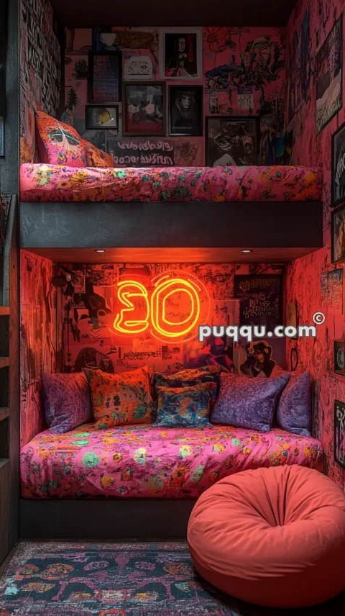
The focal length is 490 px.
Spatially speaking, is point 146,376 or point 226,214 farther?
point 146,376

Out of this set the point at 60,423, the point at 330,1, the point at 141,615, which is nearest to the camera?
the point at 141,615

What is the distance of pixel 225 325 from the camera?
411 centimetres

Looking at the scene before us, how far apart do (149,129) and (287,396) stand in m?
2.43

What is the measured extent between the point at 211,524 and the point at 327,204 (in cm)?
190

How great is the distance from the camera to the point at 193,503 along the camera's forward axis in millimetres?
2959

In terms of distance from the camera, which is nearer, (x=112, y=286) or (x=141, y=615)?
(x=141, y=615)

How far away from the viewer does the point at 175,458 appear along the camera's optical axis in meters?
2.96

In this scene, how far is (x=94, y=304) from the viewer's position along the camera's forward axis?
4102 mm

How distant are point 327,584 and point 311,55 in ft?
10.2

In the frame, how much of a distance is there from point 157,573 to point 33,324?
5.62ft

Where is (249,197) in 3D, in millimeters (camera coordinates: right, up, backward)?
(473, 676, -2986)

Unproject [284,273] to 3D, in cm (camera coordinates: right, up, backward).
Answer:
(94, 29, -411)

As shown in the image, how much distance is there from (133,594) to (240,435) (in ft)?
3.83

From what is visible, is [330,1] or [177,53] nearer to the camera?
[330,1]

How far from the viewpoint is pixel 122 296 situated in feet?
13.4

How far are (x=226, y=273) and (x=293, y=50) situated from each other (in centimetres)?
181

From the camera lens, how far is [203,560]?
231 cm

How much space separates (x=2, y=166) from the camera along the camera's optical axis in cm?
293

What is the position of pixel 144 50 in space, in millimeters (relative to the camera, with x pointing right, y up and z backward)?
(-236, 2136, -4038)

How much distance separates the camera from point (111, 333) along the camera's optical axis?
410 centimetres

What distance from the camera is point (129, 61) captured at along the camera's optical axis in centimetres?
404

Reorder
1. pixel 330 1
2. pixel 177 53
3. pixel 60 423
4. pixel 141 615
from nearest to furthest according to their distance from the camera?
1. pixel 141 615
2. pixel 330 1
3. pixel 60 423
4. pixel 177 53
